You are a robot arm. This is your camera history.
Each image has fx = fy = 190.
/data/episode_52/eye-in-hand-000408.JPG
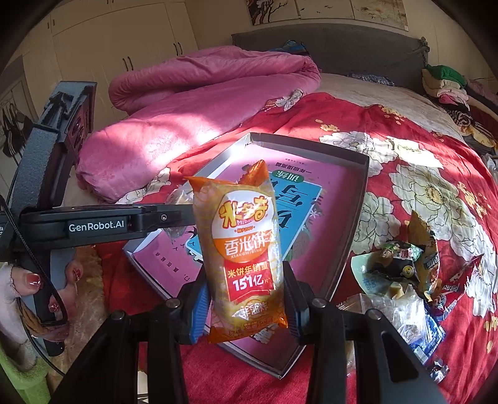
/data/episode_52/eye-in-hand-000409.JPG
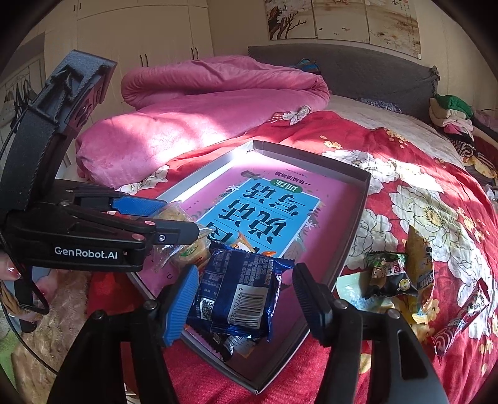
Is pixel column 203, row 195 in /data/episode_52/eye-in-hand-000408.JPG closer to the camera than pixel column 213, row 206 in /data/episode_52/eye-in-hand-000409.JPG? Yes.
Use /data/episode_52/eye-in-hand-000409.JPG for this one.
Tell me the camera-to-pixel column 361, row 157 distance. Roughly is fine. ~340 mm.
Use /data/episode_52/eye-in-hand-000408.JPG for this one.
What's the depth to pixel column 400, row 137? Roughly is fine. ~328 mm.
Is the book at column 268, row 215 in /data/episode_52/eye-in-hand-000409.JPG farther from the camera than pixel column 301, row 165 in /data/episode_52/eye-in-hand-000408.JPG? No.
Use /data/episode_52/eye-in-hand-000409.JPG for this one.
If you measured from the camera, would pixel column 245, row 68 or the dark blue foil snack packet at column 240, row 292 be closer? The dark blue foil snack packet at column 240, row 292.
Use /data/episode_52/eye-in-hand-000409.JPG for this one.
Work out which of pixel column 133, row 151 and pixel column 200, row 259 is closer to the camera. Pixel column 200, row 259.
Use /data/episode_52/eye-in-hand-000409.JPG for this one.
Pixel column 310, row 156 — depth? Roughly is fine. ~296 mm.
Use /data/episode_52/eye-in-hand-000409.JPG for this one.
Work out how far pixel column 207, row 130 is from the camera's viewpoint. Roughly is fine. ~400 mm.
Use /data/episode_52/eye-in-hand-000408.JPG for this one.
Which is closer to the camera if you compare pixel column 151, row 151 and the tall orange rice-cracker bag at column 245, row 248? The tall orange rice-cracker bag at column 245, row 248.
